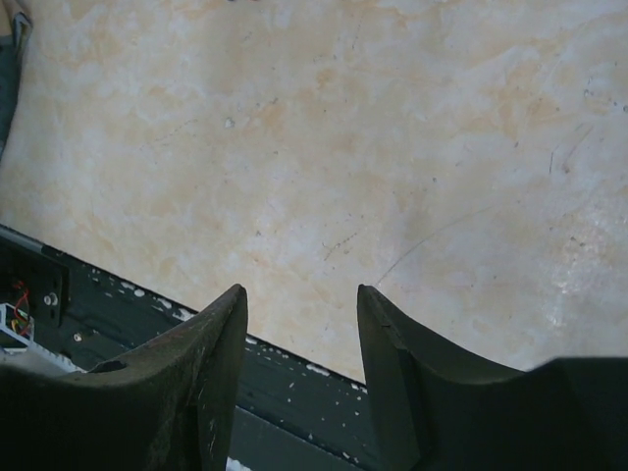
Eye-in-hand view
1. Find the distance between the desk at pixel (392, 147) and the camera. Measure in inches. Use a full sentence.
The camera sees the desk at pixel (392, 147) at a depth of 10.1 inches.
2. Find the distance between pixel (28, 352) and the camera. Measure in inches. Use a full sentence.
The camera sees pixel (28, 352) at a depth of 17.6 inches.
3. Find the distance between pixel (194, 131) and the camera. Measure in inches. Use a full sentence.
The camera sees pixel (194, 131) at a depth of 12.5 inches.
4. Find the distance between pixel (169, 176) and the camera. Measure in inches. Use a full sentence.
The camera sees pixel (169, 176) at a depth of 13.2 inches.
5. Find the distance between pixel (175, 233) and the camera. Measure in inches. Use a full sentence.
The camera sees pixel (175, 233) at a depth of 13.4 inches.
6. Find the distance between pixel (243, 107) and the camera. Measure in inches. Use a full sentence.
The camera sees pixel (243, 107) at a depth of 11.7 inches.
